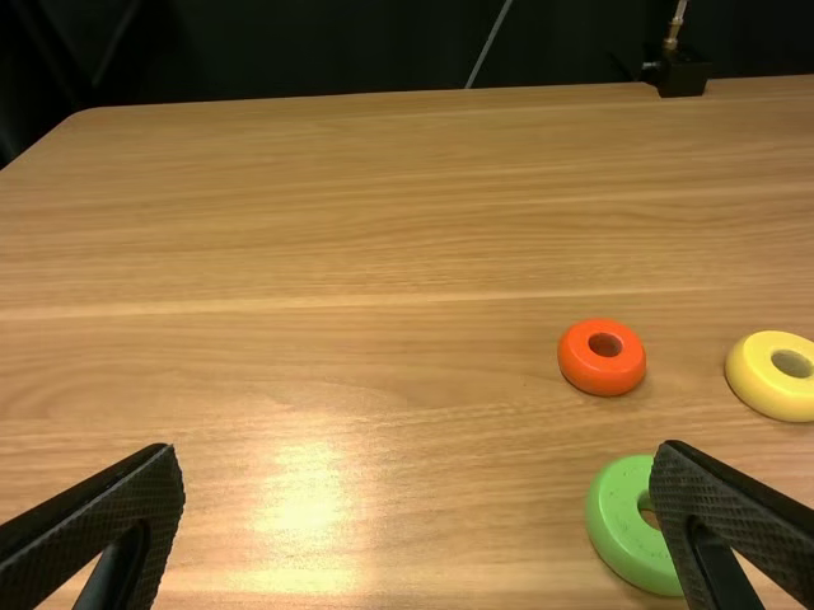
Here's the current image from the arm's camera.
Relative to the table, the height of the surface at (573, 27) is 4.5 centimetres.
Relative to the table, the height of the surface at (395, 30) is 5.0 centimetres.
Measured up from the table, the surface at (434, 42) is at 3.4 centimetres.
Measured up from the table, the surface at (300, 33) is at 5.1 centimetres.
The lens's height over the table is 21.1 centimetres.
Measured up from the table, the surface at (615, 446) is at 0.0 centimetres.
